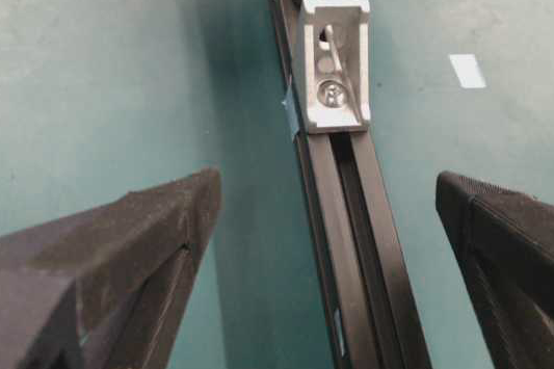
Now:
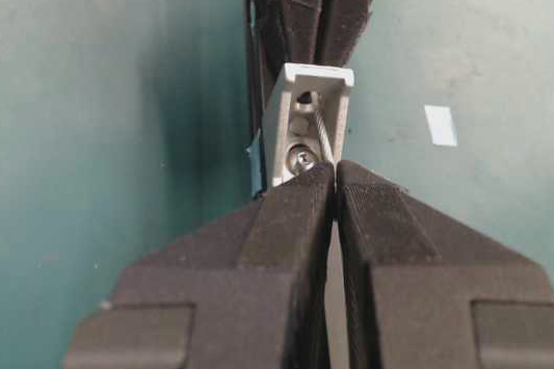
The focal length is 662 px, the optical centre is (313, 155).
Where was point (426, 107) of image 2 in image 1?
[451, 56]
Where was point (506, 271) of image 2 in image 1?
on the gripper
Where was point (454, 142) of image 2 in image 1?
[483, 85]
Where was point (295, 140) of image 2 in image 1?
[324, 77]
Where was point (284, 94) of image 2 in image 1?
[306, 27]
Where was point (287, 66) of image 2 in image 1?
[306, 0]
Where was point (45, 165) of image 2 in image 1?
[100, 143]
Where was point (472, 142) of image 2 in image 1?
[501, 83]
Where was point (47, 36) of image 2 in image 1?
[90, 35]
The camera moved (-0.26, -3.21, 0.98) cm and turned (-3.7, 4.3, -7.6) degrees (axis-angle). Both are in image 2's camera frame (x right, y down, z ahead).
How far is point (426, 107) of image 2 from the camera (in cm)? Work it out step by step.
Same point in image 1: (451, 56)
Lens distortion: small
Corrected for the turn = (451, 56) rotated by (3.7, -4.3, 7.6) degrees = (416, 29)
Parallax in y = 29 - 107 = -78 px
Pixels from centre = 29 - 155 = -126 px
Depth = (focal length * move down - pixels from centre * move ahead) / parallax = (662 * (-3.21) - (-126) * 0.98) / (-78) = (-2125.02 - (-123.48)) / (-78) = -2001.54 / (-78) = 25.7 cm
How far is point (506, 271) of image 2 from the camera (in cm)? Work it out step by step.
Same point in image 1: it moves with the camera, so can't triangulate
Estimated depth: about 6.5 cm
